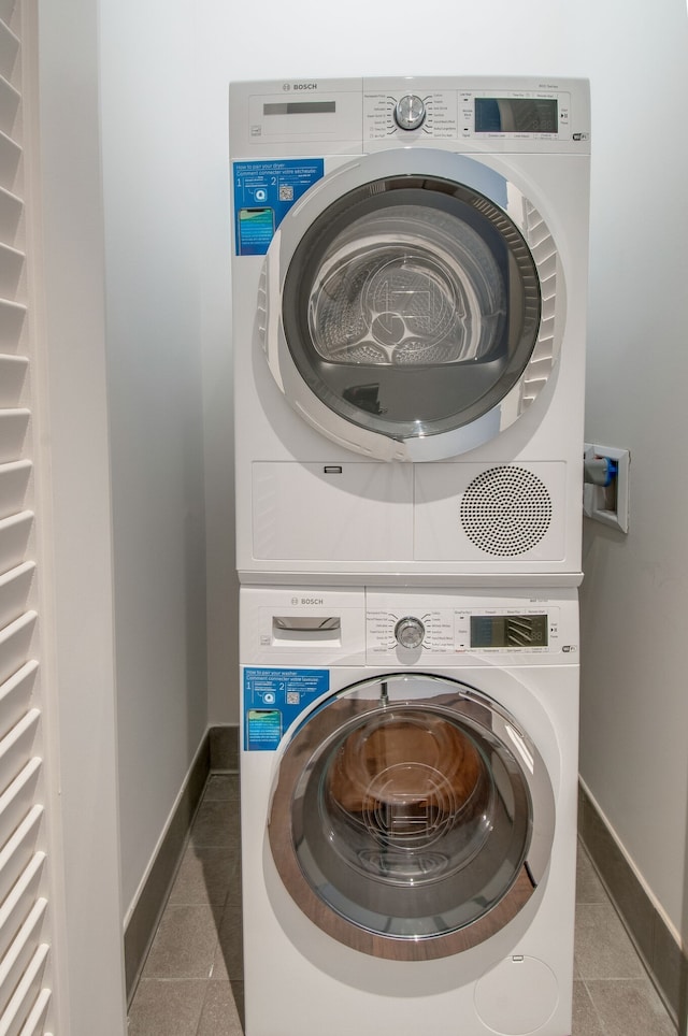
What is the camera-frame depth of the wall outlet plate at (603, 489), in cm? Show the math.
Edges: (607, 446), (604, 525)
True size parallel to the image plane ≈ 18.8 cm
Size in pixels = √((607 - 604)² + (525 - 446)²) = 79 px
Focal length ≈ 760 px
Depth = focal length · true size / size in pixels = 760 · 18.8 / 79 = 180.9 cm
